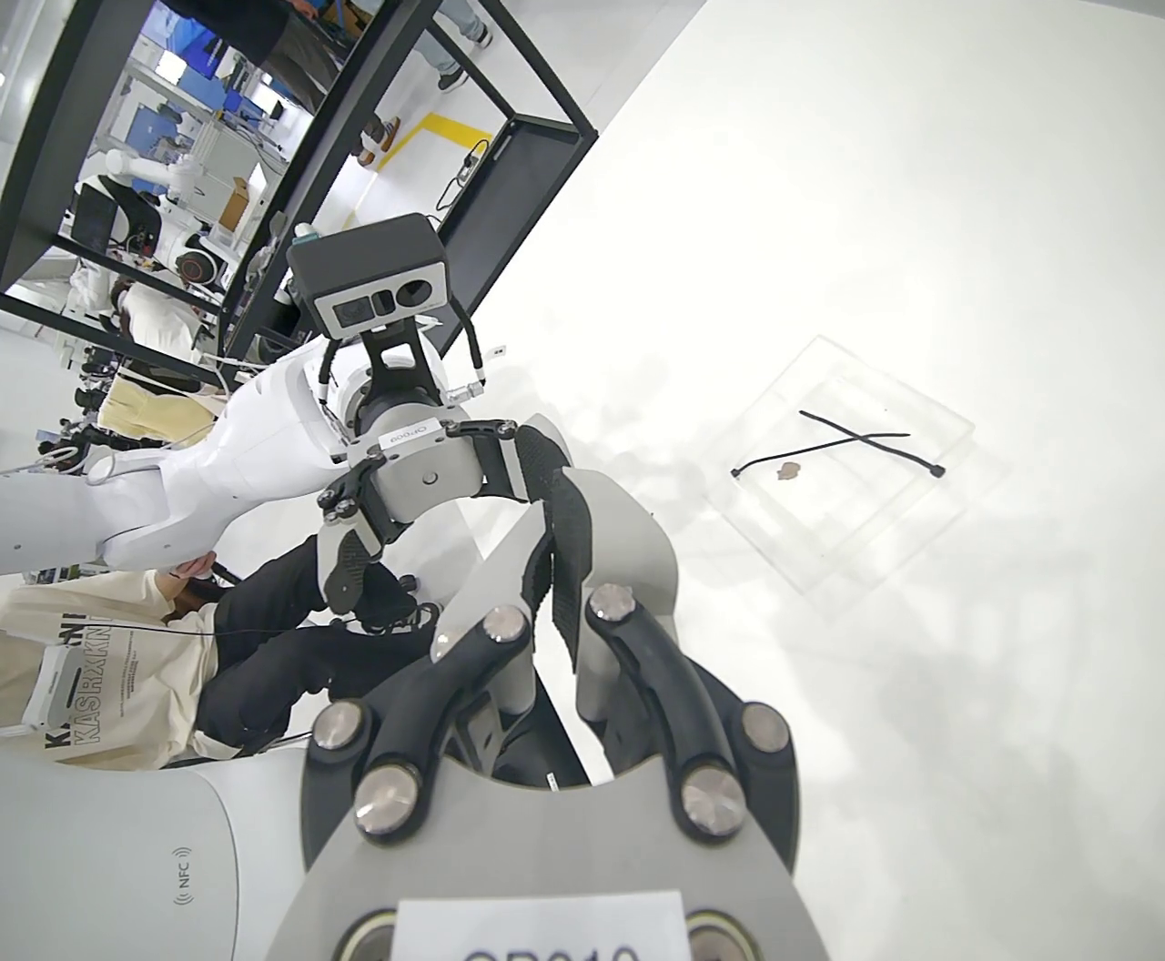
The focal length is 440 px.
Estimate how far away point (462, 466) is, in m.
0.240
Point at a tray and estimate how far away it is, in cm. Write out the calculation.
Location: (820, 537)
Endpoints: (764, 555), (918, 390)
Size in pixels = sqrt((918 - 764)^2 + (555 - 390)^2) = 226 px
Physical size: about 12.8 cm
Depth = focal length * physical size / size in pixels = 440 * 12.8 / 226 = 24.9 cm
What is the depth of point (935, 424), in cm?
23.1
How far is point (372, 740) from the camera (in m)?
0.063
